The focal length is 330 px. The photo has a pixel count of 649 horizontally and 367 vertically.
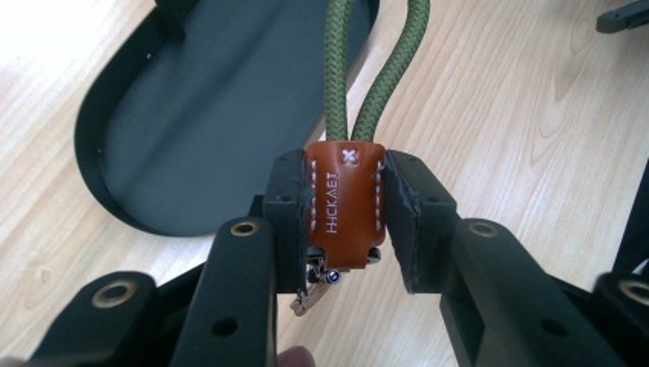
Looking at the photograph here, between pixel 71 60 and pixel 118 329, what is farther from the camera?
pixel 71 60

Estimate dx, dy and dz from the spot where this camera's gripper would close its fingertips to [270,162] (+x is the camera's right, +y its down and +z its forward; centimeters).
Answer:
(-4.9, -1.3, 16.5)

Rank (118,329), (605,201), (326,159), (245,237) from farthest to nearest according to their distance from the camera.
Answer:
1. (605,201)
2. (326,159)
3. (245,237)
4. (118,329)

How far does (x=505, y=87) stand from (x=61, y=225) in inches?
15.40

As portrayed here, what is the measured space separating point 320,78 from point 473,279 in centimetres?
25.6

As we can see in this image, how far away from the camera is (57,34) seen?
27.5 cm

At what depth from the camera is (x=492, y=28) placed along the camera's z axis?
320 millimetres

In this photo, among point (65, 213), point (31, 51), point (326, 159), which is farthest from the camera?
point (31, 51)

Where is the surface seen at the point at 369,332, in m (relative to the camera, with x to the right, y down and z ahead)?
(0.035, 0.115, 0.256)

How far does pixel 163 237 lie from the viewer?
254 mm

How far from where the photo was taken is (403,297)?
10.38 inches

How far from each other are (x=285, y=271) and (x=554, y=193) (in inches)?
11.89

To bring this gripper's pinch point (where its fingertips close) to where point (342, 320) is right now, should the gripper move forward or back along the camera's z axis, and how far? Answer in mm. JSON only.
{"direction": "forward", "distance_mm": 148}

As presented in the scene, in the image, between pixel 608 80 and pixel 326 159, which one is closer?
pixel 326 159

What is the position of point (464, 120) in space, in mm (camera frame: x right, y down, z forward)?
(126, -58, 298)

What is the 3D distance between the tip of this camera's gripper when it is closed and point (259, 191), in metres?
0.169

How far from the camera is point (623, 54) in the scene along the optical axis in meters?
0.331

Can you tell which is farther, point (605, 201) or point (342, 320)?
point (605, 201)

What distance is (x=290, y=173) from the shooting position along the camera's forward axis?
0.093 metres

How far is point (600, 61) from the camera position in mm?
326

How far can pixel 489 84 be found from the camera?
1.010ft

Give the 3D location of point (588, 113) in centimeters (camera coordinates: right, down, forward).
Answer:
(25.1, -6.7, 31.3)

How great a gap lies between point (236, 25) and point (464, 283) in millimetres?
296

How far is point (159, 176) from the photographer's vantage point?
0.261m

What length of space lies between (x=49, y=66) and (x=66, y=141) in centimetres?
6.7

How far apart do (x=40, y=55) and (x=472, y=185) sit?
37.6 cm

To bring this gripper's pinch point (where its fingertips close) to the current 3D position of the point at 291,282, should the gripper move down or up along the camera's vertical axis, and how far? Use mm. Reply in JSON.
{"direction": "down", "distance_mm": 29}
